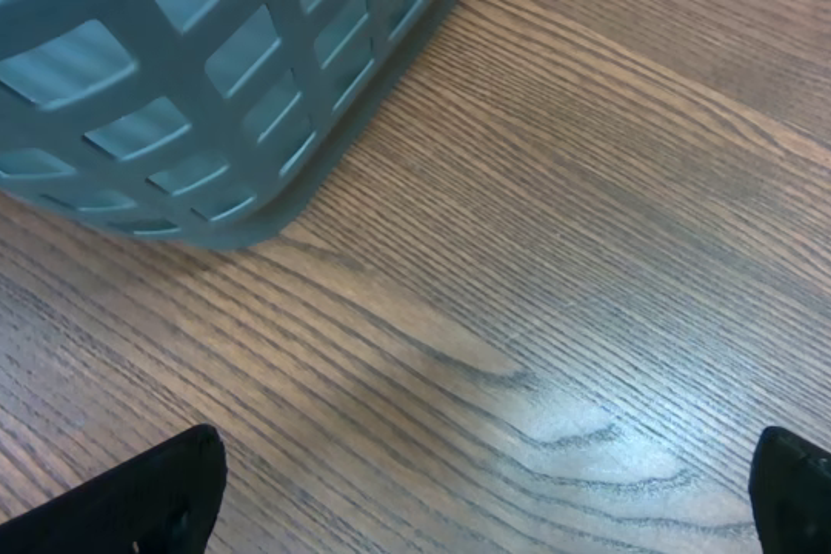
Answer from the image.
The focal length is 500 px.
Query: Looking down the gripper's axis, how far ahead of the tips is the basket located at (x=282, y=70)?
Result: 7.3 cm
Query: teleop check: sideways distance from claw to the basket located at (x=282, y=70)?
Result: 5.2 cm left
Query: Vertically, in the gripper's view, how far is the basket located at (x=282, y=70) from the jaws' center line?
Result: 6.4 cm up
